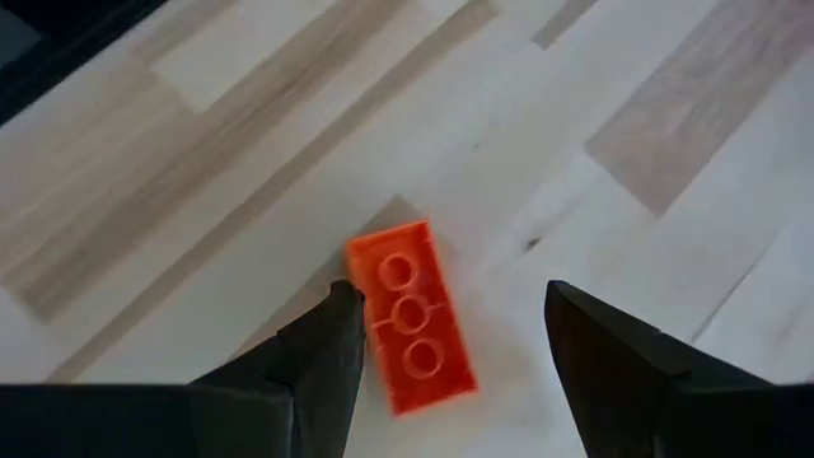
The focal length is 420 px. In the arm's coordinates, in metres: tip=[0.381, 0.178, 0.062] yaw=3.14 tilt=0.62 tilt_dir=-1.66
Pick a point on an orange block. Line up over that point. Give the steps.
Orange block: pixel (394, 265)
Where the gripper would land: (436, 313)
Error right in the picture: about -0.015 m
Error up in the picture: about 0.017 m
Picture right, in the arm's axes = (cos(yaw), sin(yaw)) = (cos(3.14), sin(3.14)) = (-1.000, 0.002)
Picture up, in the arm's axes = (-sin(yaw), cos(yaw)) = (-0.002, -1.000)
Move = error right * picture right + error up * picture up = -0.015 * (-1.000, 0.002) + 0.017 * (-0.002, -1.000) = (0.015, -0.017) m
Goal = tip + move = (0.381, 0.178) + (0.015, -0.017) = (0.396, 0.161) m
Distance to move = sqrt(0.015^2 + (-0.017)^2) = 0.023 m
Already lined up (within 0.02 m)? 0.023 >= 0.02, so no
